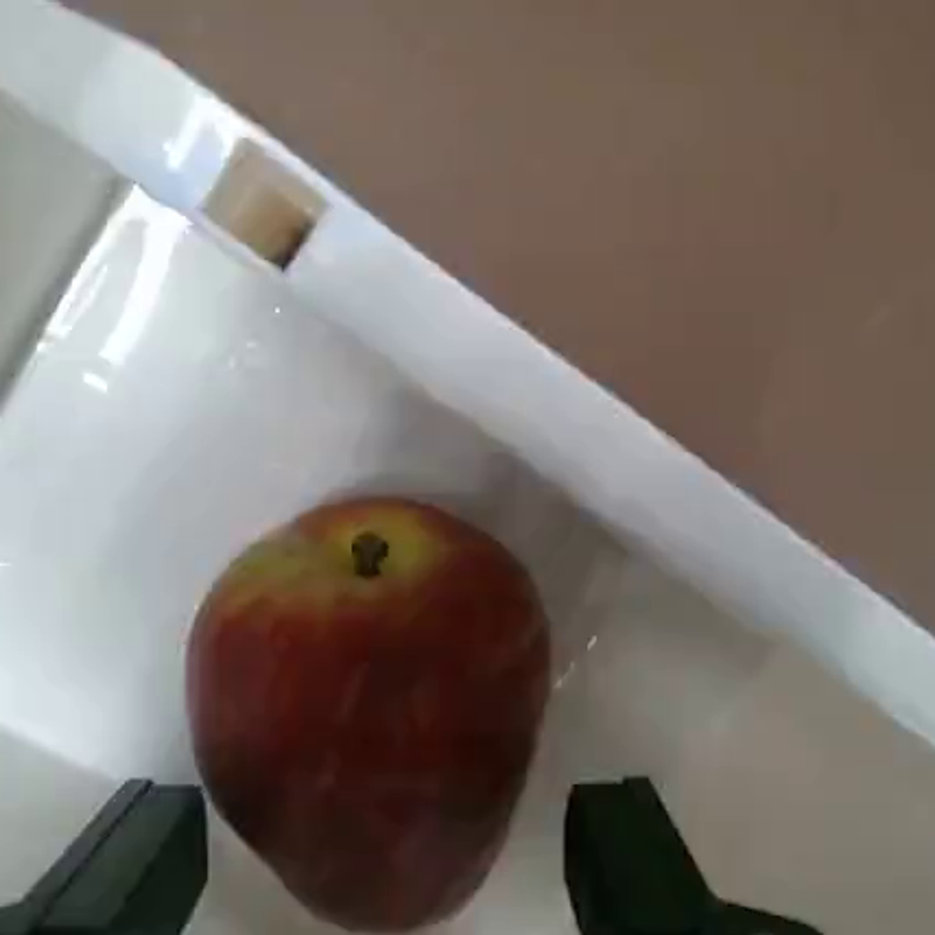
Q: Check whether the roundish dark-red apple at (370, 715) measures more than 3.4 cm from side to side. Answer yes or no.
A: yes
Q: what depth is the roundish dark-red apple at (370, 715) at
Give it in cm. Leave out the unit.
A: 14.0
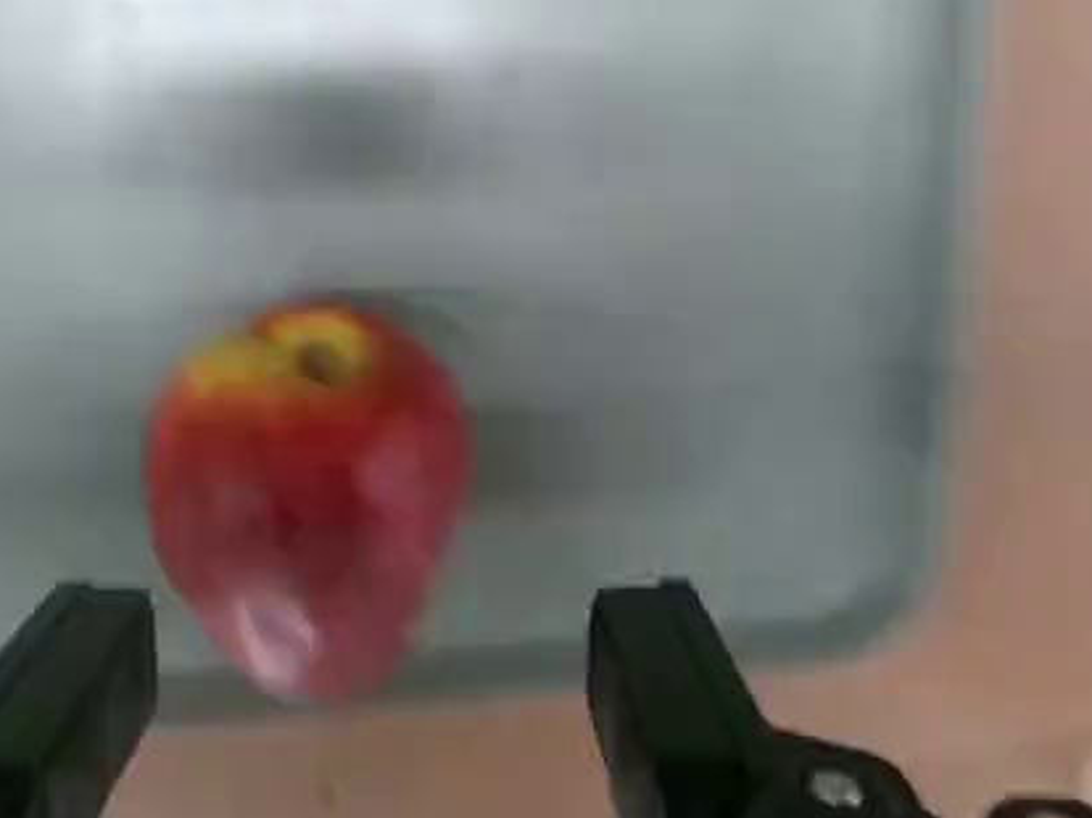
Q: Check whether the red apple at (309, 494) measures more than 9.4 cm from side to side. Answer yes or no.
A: no
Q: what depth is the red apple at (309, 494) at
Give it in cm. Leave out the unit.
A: 20.6
